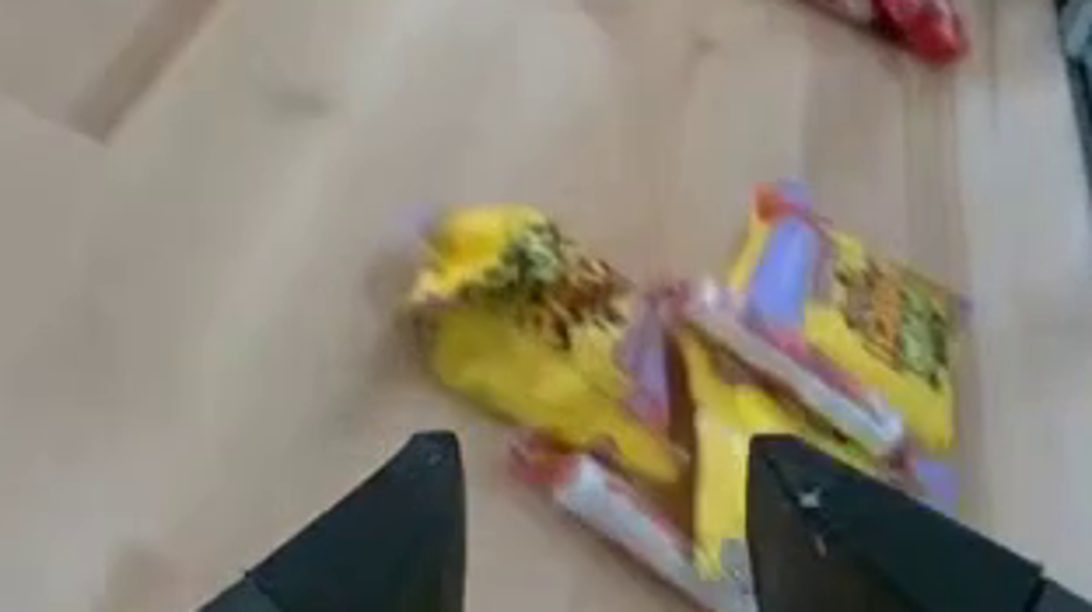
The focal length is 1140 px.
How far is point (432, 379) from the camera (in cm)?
25.2
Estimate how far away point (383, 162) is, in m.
0.283
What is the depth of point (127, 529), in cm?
20.3
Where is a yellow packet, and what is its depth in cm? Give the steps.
Location: (540, 326)
Opposite edges: (424, 261), (667, 394)
Span in pixels = √((667 - 424)² + (394 - 261)²) = 277 px
Actual span ≈ 6.2 cm
Distance = focal length × actual span / span in pixels = 1140 × 6.2 / 277 = 25.5 cm
